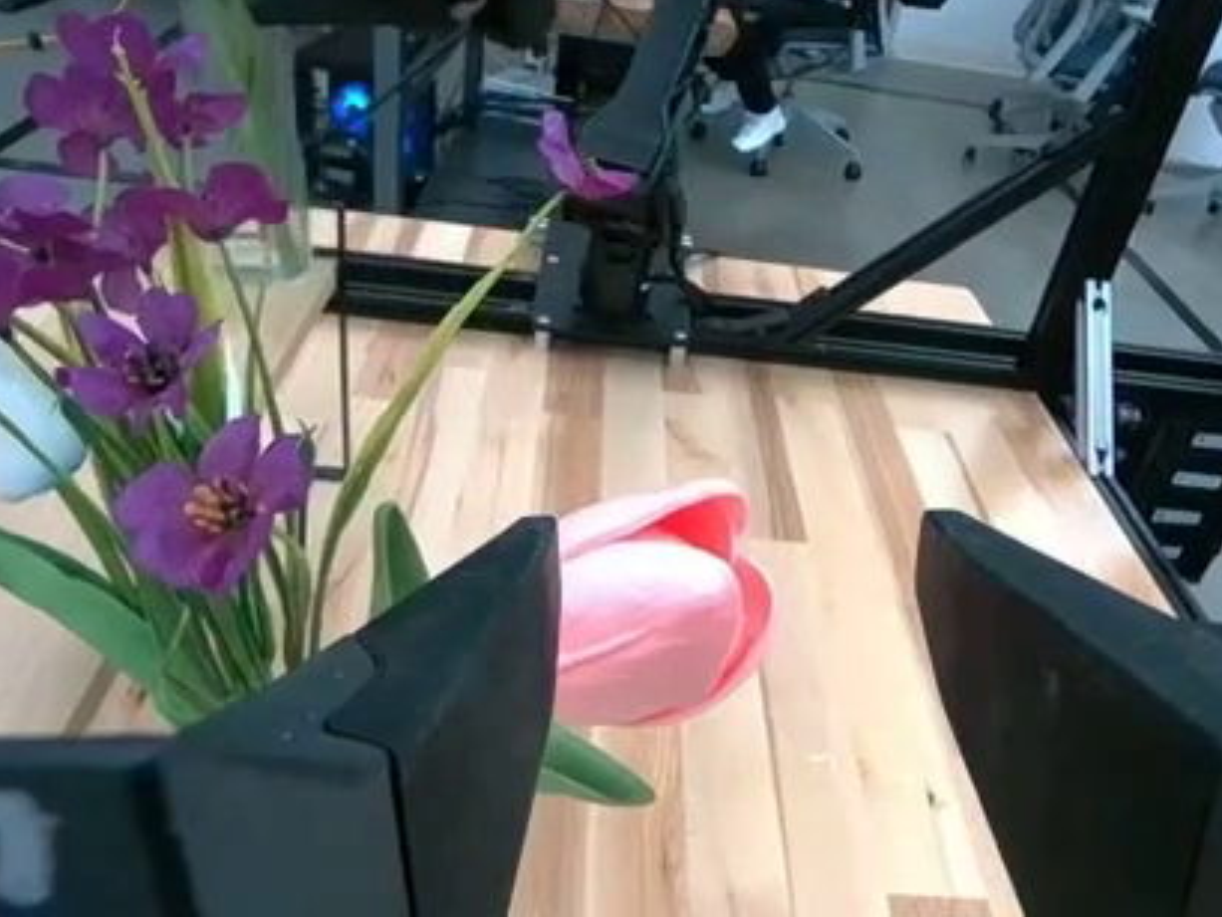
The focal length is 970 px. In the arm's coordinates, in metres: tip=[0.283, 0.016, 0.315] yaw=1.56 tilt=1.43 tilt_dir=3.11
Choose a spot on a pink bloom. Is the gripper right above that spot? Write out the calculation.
Pink bloom: pixel (652, 622)
Going straight down, the gripper lands: below the image
Gap right in the image ~ -0.007 m
Gap up in the image ~ 0.019 m
Image right, in the arm's axes = (cos(yaw), sin(yaw)) = (cos(1.56), sin(1.56)) = (0.011, 1.000)
Image up, in the arm's axes = (-sin(yaw), cos(yaw)) = (-1.000, 0.011)
Move = gap right * image right + gap up * image up = -0.007 * (0.011, 1.000) + 0.019 * (-1.000, 0.011) = (-0.019, -0.007) m
Goal = tip + move = (0.283, 0.016) + (-0.019, -0.007) = (0.264, 0.009) m
Length of the move = sqrt((-0.019)**2 + (-0.007)**2) = 0.02025 m
Lined up (within 0.02 m)? 0.02025 >= 0.02, so no
